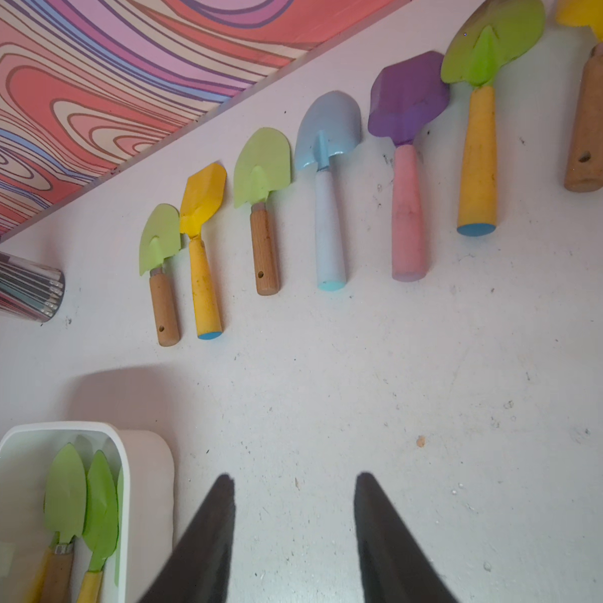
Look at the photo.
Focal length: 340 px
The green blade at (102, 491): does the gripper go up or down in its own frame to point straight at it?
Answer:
down
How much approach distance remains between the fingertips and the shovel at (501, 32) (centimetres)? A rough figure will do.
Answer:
26
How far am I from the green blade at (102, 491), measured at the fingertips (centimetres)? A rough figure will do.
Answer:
38
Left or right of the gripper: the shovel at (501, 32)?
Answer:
right
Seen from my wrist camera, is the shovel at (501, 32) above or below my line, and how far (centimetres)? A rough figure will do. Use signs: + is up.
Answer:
+14
